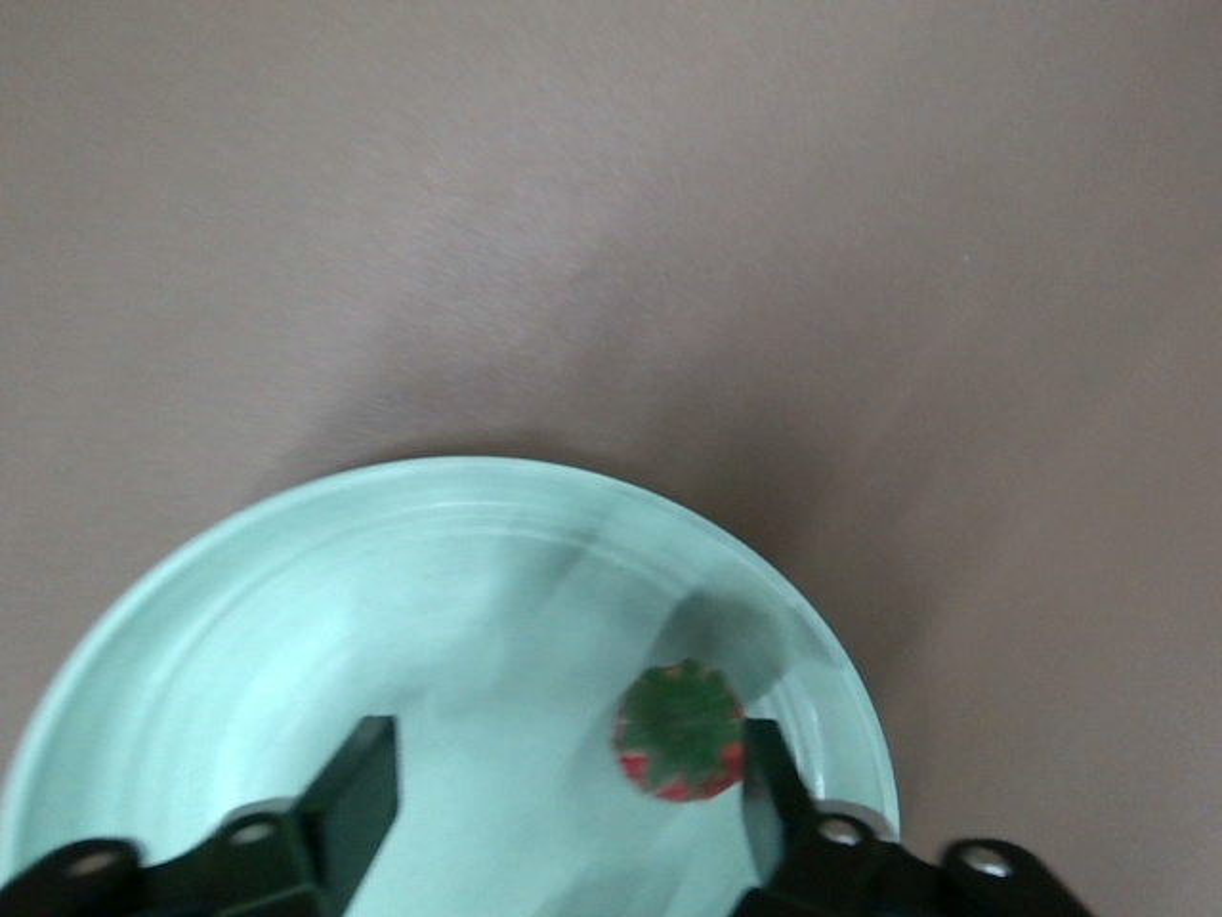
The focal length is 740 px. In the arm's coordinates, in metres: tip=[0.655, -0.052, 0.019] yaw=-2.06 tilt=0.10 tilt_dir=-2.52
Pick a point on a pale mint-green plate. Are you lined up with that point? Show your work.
Pale mint-green plate: pixel (482, 600)
Spot straight below the gripper: (568, 708)
Error right in the image ≈ -0.020 m
Error up in the image ≈ 0.029 m
Image right, in the arm's axes = (cos(yaw), sin(yaw)) = (cos(-2.06), sin(-2.06)) = (-0.470, -0.883)
Image up, in the arm's axes = (-sin(yaw), cos(yaw)) = (0.883, -0.470)
Move = error right * image right + error up * image up = -0.020 * (-0.470, -0.883) + 0.029 * (0.883, -0.470) = (0.035, 0.004) m
Goal = tip + move = (0.655, -0.052) + (0.035, 0.004) = (0.690, -0.048) m
Distance to move = sqrt(0.035^2 + 0.004^2) = 0.035 m
Lined up (within 0.02 m)? 0.035 >= 0.02, so no
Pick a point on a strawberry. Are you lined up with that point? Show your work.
Strawberry: pixel (676, 740)
Spot straight below the gripper: (568, 708)
Error right in the image ≈ 0.024 m
Error up in the image ≈ -0.003 m
Image right, in the arm's axes = (cos(yaw), sin(yaw)) = (cos(-2.06), sin(-2.06)) = (-0.470, -0.883)
Image up, in the arm's axes = (-sin(yaw), cos(yaw)) = (0.883, -0.470)
Move = error right * image right + error up * image up = 0.024 * (-0.470, -0.883) + (-0.003) * (0.883, -0.470) = (-0.014, -0.020) m
Goal = tip + move = (0.655, -0.052) + (-0.014, -0.020) = (0.641, -0.072) m
Distance to move = sqrt((-0.014)^2 + (-0.020)^2) = 0.024 m
Lined up (within 0.02 m)? 0.024 >= 0.02, so no
